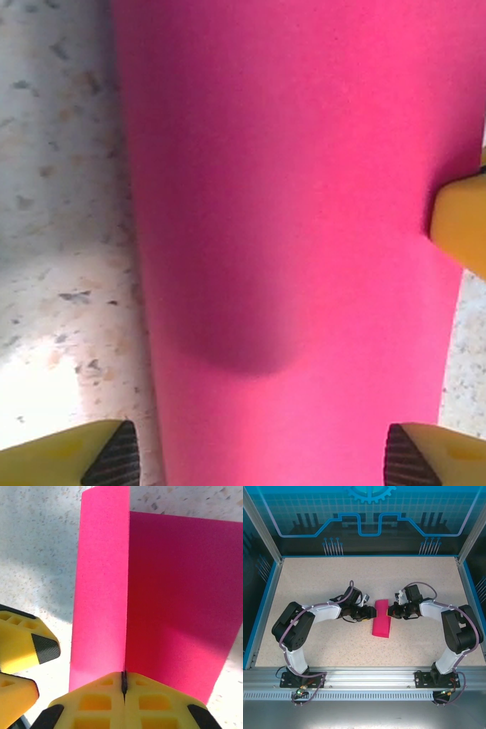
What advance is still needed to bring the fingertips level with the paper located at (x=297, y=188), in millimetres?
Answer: Roughly 32 millimeters
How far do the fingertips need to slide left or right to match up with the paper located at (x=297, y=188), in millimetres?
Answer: 6 millimeters right
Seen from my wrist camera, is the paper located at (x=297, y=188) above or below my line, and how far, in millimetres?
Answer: 34 millimeters up
